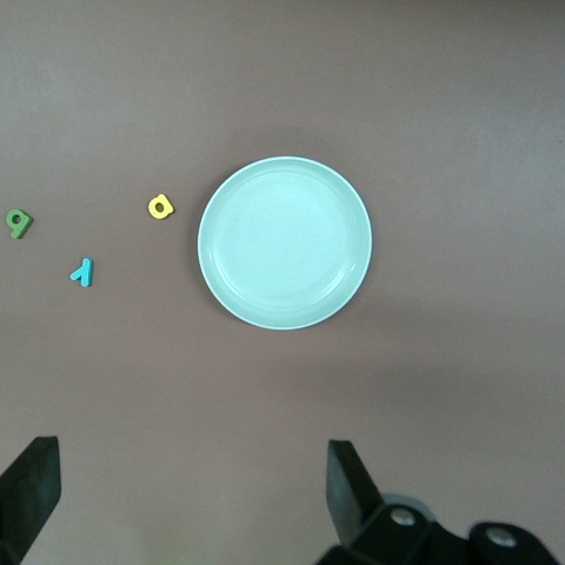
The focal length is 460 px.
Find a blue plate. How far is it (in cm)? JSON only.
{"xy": [286, 226], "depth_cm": 53.5}
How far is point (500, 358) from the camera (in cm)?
56.9
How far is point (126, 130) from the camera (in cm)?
52.1
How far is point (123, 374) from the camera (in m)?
0.582
